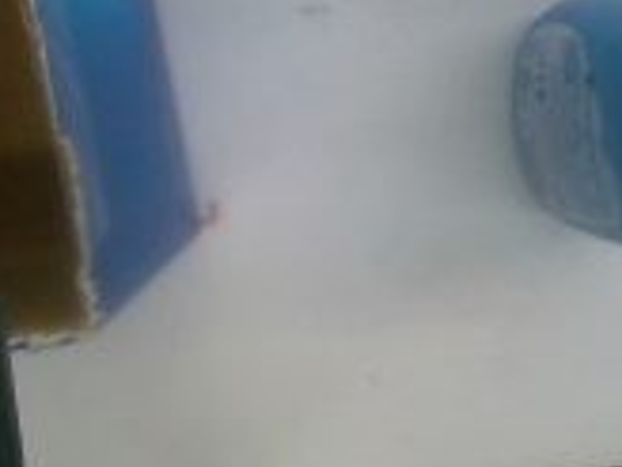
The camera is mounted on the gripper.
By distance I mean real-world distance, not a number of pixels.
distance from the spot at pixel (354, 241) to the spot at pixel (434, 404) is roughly 8.3 centimeters
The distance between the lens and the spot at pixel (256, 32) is 34.3 centimeters.
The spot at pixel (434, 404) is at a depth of 36.8 centimeters.
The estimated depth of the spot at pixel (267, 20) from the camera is 34.2 centimeters.
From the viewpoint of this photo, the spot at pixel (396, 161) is 35.1 centimeters away.
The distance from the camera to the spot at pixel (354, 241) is 35.7 centimeters.
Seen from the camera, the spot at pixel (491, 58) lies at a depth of 34.5 centimeters.
